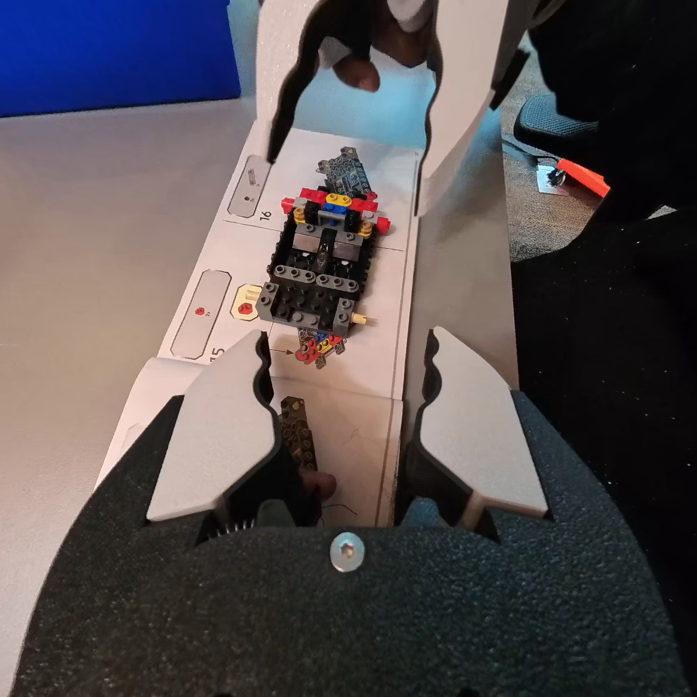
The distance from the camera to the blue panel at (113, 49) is 7.3 in.
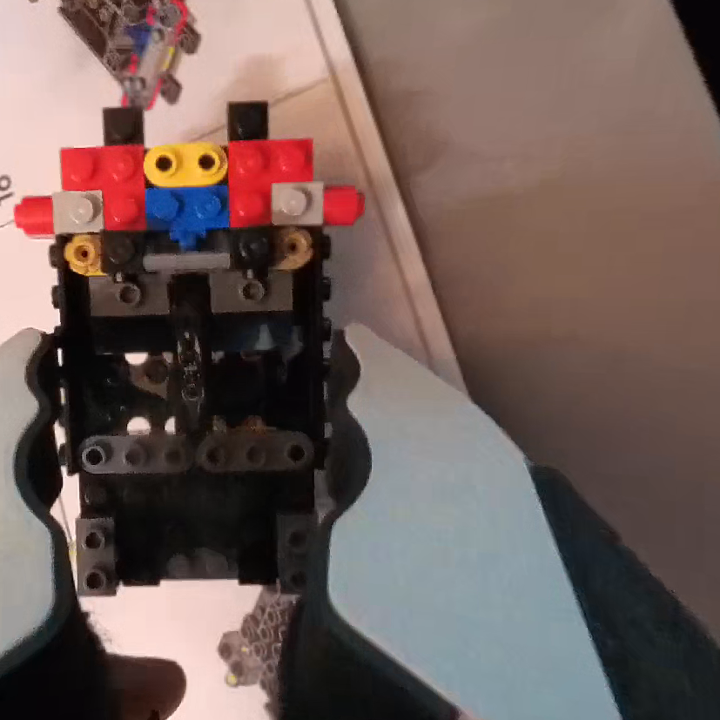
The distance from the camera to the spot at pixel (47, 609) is 2.6 in.
